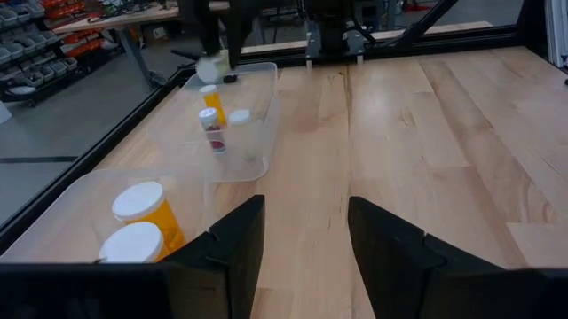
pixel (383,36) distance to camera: 0.666 metres
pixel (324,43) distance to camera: 0.607 metres
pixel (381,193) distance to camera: 0.320 metres
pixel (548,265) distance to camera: 0.235 metres
